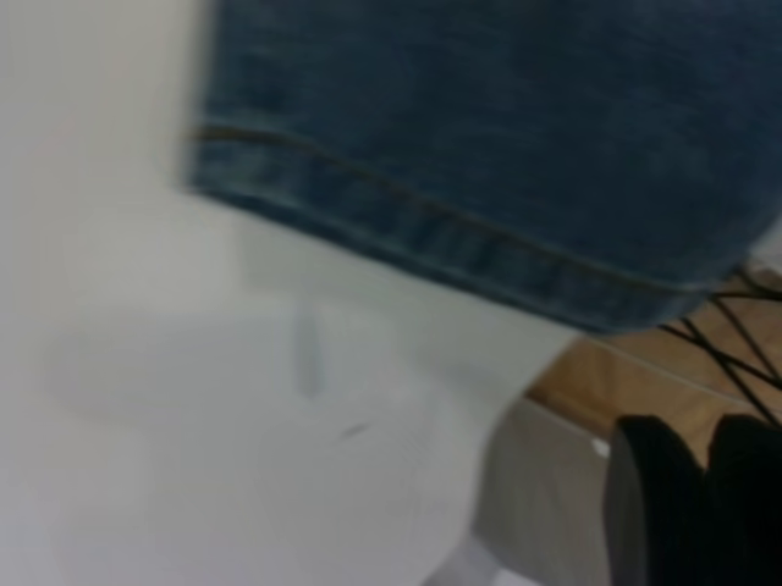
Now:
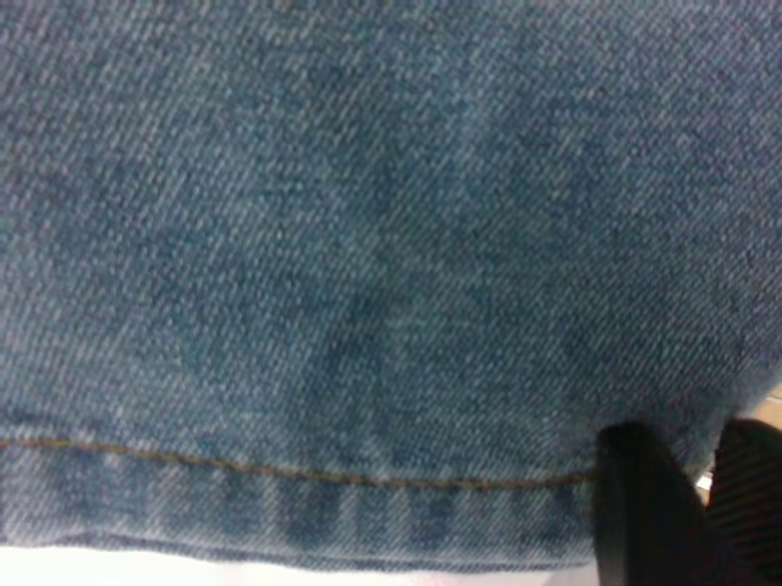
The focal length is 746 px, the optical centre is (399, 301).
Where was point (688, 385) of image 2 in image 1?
out of view
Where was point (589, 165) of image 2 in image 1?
out of view
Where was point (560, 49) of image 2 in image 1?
out of view
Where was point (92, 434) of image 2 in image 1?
[483, 216]
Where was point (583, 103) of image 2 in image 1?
out of view
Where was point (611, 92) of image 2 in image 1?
out of view
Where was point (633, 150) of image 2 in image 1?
out of view
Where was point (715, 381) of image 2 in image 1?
out of view
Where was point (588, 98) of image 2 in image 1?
out of view
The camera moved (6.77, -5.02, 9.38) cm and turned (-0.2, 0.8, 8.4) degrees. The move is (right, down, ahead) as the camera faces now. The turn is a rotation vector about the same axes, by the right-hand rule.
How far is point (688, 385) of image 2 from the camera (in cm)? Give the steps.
In image 1: out of view, so can't triangulate
Estimated depth ~ 12.0 cm
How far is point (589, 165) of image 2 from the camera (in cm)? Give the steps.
In image 1: out of view, so can't triangulate
Estimated depth ~ 11.1 cm
